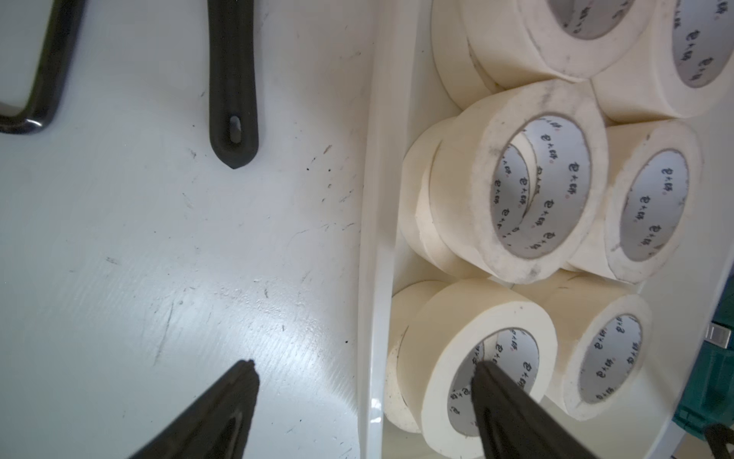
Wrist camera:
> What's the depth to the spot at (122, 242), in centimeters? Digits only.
15
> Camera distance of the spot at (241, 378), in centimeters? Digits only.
8
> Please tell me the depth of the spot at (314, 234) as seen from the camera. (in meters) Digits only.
0.19
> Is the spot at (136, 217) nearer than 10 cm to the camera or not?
no
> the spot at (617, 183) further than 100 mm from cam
yes
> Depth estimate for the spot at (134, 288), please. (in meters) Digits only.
0.16
